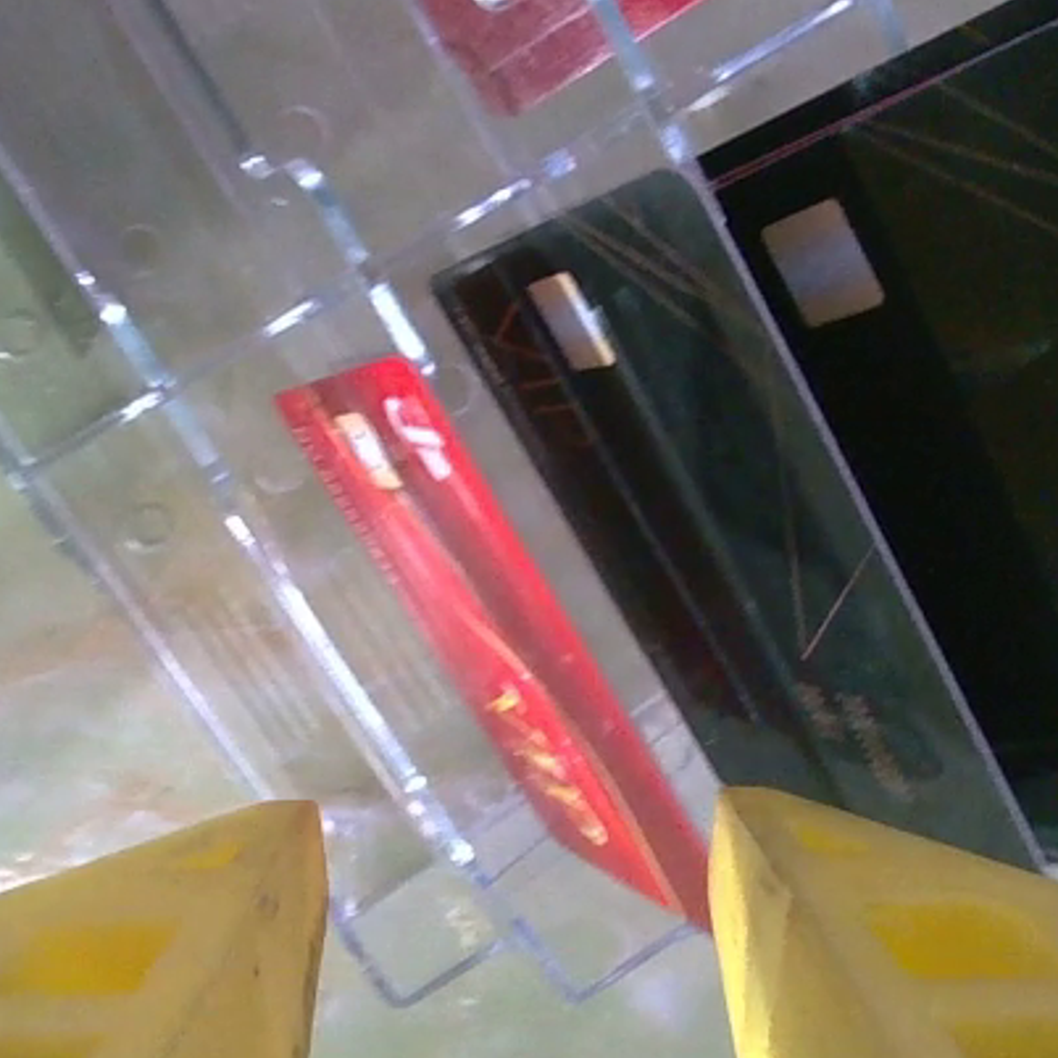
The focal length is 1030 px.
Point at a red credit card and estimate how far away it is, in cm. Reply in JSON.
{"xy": [382, 448], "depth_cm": 12.6}
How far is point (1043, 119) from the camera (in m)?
0.081
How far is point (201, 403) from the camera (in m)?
0.171
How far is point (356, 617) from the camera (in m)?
0.181
